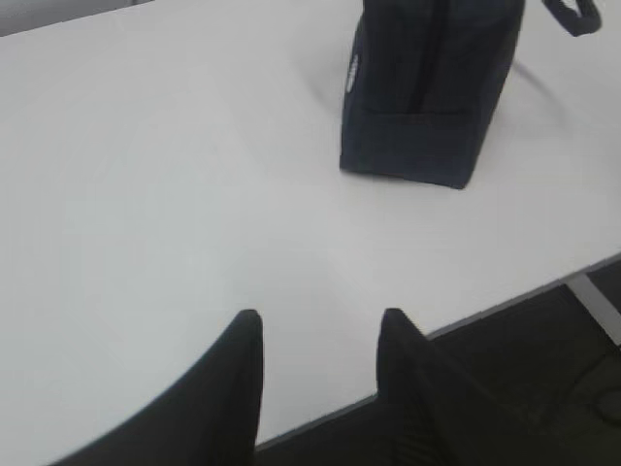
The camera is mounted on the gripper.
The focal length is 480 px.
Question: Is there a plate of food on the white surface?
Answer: No, there isn't.

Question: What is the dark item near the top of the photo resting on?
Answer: The dark item is resting on a white tabletop.

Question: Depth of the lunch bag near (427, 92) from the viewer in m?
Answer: That's 0.351m.

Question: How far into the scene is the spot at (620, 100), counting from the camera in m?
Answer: That's 0.505m.

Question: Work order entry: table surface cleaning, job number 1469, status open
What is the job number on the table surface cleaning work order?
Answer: Job number 1469

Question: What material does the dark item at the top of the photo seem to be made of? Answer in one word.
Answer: Fabric

